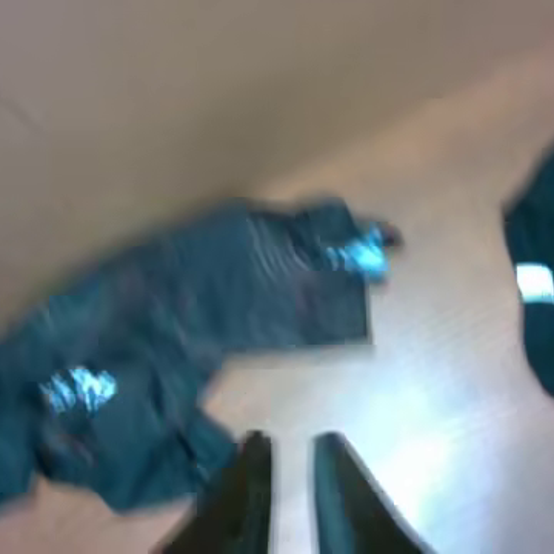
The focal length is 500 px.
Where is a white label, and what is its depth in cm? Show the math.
Pixel: (536, 283)
Edge pixels: (535, 263), (535, 302)
Size in pixels = 302 - 263 = 39 px
Actual size: about 4.3 cm
Depth = focal length * actual size / size in pixels = 500 * 4.3 / 39 = 55.1 cm
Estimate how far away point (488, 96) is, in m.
0.650
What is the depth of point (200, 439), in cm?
58.0
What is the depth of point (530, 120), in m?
0.632
